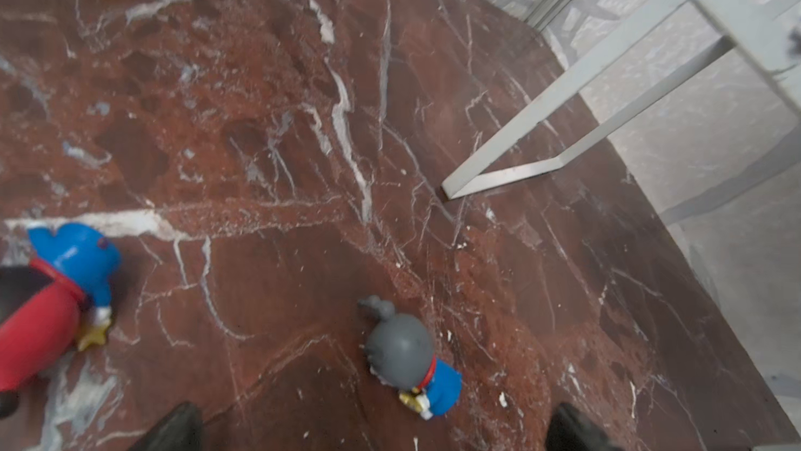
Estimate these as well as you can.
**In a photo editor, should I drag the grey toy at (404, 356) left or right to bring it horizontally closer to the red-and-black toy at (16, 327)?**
left

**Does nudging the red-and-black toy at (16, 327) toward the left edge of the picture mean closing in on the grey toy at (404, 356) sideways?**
no

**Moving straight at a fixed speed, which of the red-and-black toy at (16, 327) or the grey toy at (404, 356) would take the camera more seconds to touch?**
the grey toy

